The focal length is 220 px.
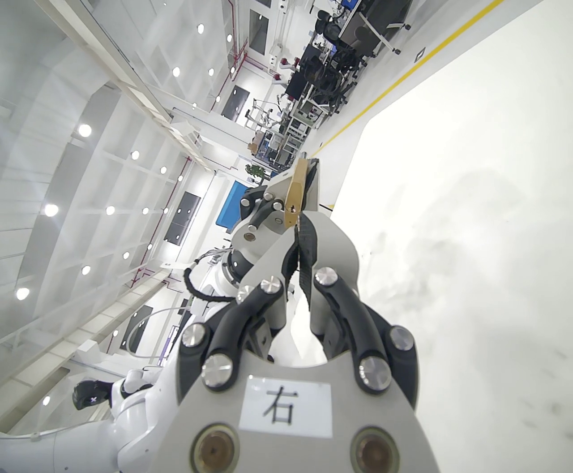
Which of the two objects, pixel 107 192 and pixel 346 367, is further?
pixel 107 192

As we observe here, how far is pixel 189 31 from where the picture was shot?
4227 mm

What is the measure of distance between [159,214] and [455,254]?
6648 millimetres

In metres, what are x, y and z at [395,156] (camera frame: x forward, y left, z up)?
(0.390, -0.193, 0.133)

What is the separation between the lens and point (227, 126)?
204.19 inches

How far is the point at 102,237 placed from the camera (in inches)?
157.33

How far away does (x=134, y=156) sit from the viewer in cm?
419.0

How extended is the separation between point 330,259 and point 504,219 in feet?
0.660

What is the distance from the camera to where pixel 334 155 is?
3.164 metres

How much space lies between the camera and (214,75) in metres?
5.594

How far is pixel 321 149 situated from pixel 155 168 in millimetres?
3976

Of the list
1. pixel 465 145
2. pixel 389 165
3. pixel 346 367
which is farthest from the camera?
pixel 389 165

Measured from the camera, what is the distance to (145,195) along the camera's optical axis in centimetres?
498.3

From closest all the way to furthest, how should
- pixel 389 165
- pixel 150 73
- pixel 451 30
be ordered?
pixel 389 165 → pixel 451 30 → pixel 150 73

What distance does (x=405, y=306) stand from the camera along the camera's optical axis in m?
0.256

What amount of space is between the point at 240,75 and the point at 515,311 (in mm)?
7449

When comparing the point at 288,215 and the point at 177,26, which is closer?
the point at 288,215

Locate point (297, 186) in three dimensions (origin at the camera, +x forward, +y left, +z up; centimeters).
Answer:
(16.5, -0.6, 3.2)

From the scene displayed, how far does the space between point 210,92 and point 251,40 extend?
1.897 meters

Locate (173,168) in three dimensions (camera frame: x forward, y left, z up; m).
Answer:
(5.792, 3.214, 1.663)

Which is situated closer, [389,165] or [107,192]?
[389,165]

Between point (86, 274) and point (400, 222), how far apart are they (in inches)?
214.70

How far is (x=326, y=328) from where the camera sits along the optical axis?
0.281 feet
